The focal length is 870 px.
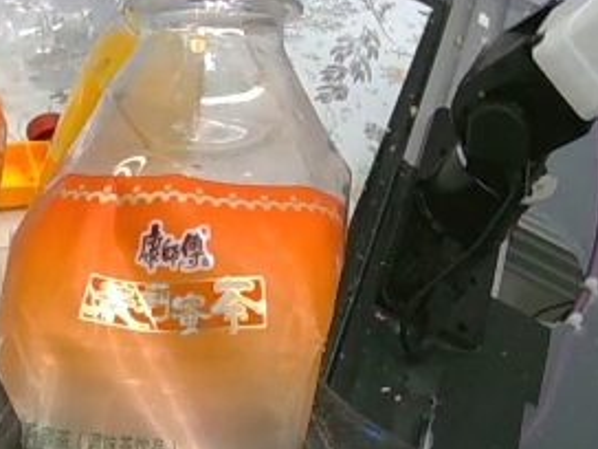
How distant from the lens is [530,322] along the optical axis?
586 mm

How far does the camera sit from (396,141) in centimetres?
64.3

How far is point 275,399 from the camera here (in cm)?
10.4

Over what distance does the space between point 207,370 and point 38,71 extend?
0.47 metres

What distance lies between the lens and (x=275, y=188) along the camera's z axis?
117mm

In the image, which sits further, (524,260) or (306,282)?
(524,260)

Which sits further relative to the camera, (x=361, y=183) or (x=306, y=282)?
(x=361, y=183)

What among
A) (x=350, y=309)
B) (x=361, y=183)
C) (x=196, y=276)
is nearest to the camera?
(x=196, y=276)

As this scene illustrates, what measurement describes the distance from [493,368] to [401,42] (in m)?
0.29

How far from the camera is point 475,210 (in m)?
0.56

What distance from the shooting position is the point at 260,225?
112 millimetres

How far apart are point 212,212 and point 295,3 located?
0.05 m

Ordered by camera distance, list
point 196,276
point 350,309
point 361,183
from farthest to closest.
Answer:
point 361,183 > point 350,309 > point 196,276

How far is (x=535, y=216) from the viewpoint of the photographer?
0.65m

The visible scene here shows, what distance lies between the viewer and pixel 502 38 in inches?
20.85

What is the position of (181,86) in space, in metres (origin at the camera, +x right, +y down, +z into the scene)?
(-0.018, -0.021, 0.130)

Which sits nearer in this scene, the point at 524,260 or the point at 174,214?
the point at 174,214

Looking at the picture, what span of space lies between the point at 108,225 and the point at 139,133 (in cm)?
1.8

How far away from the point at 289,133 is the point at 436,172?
471 mm

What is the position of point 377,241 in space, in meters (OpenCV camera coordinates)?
(0.049, 0.011, 0.579)

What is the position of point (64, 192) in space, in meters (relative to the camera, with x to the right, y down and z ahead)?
(-0.033, -0.004, 0.117)

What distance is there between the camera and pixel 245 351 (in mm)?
104
